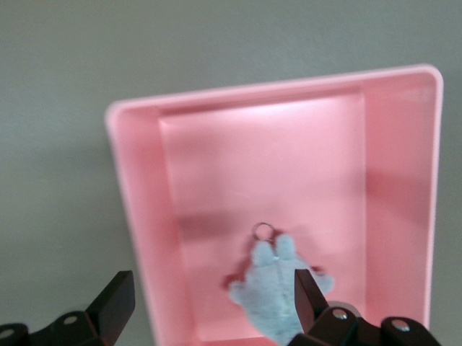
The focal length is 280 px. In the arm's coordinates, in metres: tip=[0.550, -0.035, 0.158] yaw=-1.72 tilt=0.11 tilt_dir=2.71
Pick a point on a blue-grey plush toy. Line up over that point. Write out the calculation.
Blue-grey plush toy: at (265, 295)
Spot straight below the gripper: (226, 195)
Offset right in the image: about 0.041 m
Offset up in the image: about -0.089 m
Image right, in the arm's axes = (cos(yaw), sin(yaw)) = (cos(-1.72), sin(-1.72)) = (-0.149, -0.989)
Image up, in the arm's axes = (-sin(yaw), cos(yaw)) = (0.989, -0.149)
Move = offset right * image right + offset up * image up = 0.041 * (-0.149, -0.989) + (-0.089) * (0.989, -0.149) = (-0.094, -0.027) m
New position = tip + move = (0.550, -0.035) + (-0.094, -0.027) = (0.456, -0.062) m
Length of the move = sqrt((-0.094)^2 + (-0.027)^2) = 0.098 m
Already lined up (within 0.02 m)? 0.098 >= 0.02, so no
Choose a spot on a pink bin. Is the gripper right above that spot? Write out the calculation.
Pink bin: at (328, 158)
Spot straight below the gripper: (226, 195)
Offset right in the image: about 0.112 m
Offset up in the image: about 0.041 m
Image right, in the arm's axes = (cos(yaw), sin(yaw)) = (cos(-1.72), sin(-1.72)) = (-0.149, -0.989)
Image up, in the arm's axes = (-sin(yaw), cos(yaw)) = (0.989, -0.149)
Move = offset right * image right + offset up * image up = 0.112 * (-0.149, -0.989) + 0.041 * (0.989, -0.149) = (0.024, -0.117) m
New position = tip + move = (0.550, -0.035) + (0.024, -0.117) = (0.574, -0.152) m
Length of the move = sqrt(0.024^2 + (-0.117)^2) = 0.119 m
Lined up (within 0.02 m)? 0.119 >= 0.02, so no
